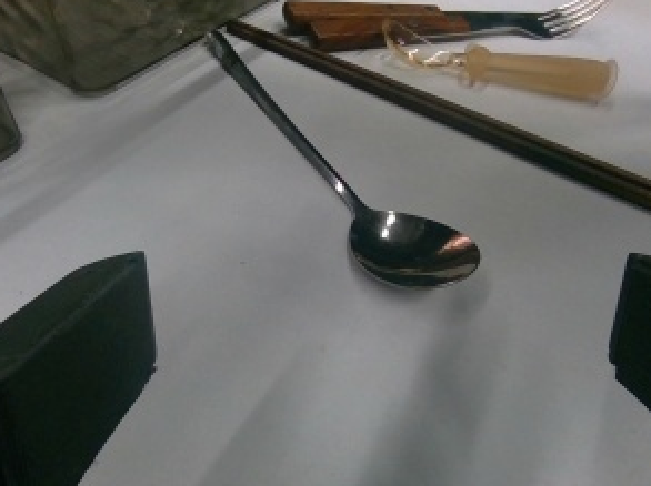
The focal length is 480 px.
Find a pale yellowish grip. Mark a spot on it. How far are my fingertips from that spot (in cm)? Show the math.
Where the fingertips would meet: pixel (378, 269), depth: about 11.4 cm
Pale yellowish grip: pixel (567, 76), depth: about 25.3 cm
Forward = object depth - fingertip depth = 25.3 - 11.4 = 13.9 cm
Right of the fingertips: about 11.2 cm
Down from the fingertips: about -9.3 cm
Straight-line distance = sqrt(forward^2 + right^2 + down^2) = sqrt(13.9^2 + 11.2^2 + (-9.3)^2) = 20.1 cm
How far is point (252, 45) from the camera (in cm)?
25.0
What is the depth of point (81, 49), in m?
0.190
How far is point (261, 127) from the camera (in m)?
0.210
